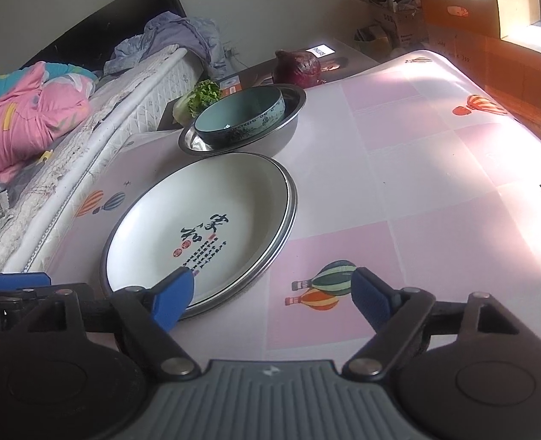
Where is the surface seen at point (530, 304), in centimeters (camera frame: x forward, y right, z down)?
(15.1, 16.8, 5.8)

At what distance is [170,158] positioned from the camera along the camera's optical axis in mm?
463

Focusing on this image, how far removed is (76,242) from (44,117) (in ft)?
1.854

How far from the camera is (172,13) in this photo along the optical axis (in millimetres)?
1422

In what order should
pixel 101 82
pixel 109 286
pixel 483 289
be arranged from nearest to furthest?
pixel 483 289
pixel 109 286
pixel 101 82

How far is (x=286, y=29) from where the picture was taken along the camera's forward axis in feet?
5.196

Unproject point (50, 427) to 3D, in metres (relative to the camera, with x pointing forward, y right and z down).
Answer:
(0.034, -0.036, 0.035)

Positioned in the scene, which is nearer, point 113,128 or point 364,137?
point 364,137

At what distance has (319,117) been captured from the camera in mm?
401

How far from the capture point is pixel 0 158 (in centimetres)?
65.0

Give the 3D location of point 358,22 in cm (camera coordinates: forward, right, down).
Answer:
(152.9, 50.5, -111.5)

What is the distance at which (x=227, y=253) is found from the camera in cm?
26.2

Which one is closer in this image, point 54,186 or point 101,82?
point 54,186

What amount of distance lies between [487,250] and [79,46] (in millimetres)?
2213

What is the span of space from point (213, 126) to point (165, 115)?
1.570 feet

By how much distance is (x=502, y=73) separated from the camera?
65.0 centimetres

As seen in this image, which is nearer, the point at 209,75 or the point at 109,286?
the point at 109,286

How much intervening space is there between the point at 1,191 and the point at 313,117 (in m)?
0.884

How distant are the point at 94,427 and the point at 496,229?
0.844ft

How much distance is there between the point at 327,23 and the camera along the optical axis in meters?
1.550

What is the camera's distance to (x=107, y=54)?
1.587 meters

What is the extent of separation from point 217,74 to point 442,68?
144.8 cm

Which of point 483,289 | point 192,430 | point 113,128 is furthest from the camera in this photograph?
point 113,128
